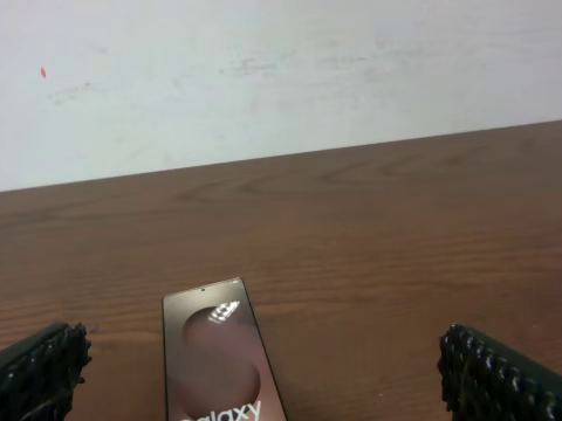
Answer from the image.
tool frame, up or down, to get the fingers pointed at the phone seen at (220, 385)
The gripper should go down.
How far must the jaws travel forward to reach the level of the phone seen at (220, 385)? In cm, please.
The phone seen at (220, 385): 11.3 cm.
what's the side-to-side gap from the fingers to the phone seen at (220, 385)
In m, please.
0.030 m to the left, more or less.
